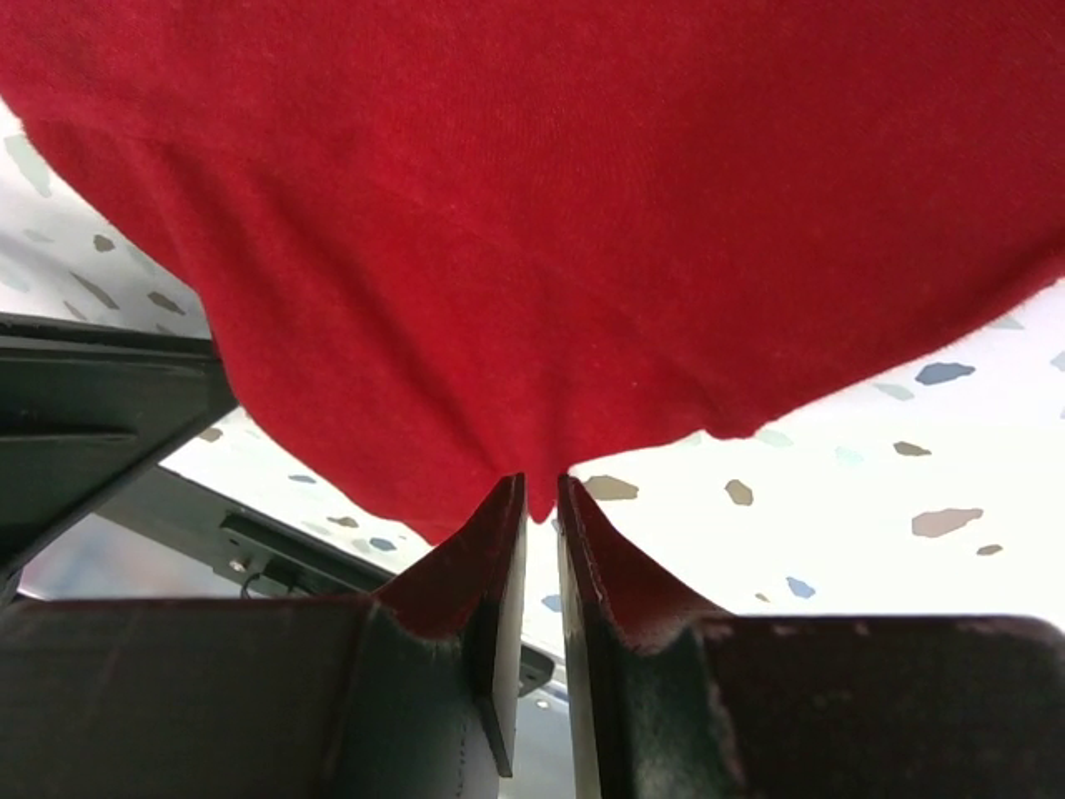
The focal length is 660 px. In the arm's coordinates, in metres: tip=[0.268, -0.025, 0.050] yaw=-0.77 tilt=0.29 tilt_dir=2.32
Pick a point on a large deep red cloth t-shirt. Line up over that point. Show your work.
Large deep red cloth t-shirt: at (486, 240)
Spot straight below the gripper: (583, 368)
Error right in the picture ≈ -0.026 m
Error up in the picture ≈ 0.035 m
Picture right, in the arm's axes = (cos(yaw), sin(yaw)) = (cos(-0.77), sin(-0.77)) = (0.718, -0.696)
Picture up, in the arm's axes = (-sin(yaw), cos(yaw)) = (0.696, 0.718)
Move = error right · picture right + error up · picture up = -0.026 · (0.718, -0.696) + 0.035 · (0.696, 0.718) = (0.006, 0.043) m
New position = tip + move = (0.268, -0.025) + (0.006, 0.043) = (0.274, 0.018) m
Distance to move = √(0.006² + 0.043²) = 0.043 m
Already lined up (within 0.02 m)? 0.043 ≥ 0.02, so no
